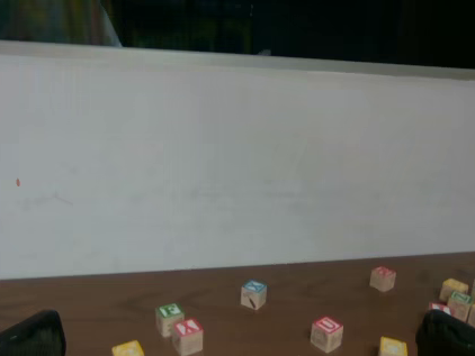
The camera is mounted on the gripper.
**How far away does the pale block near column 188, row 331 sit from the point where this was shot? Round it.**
It's 46 centimetres away.

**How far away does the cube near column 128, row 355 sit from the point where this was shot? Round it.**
It's 41 centimetres away.

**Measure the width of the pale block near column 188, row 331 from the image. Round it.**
Maybe 4 centimetres.

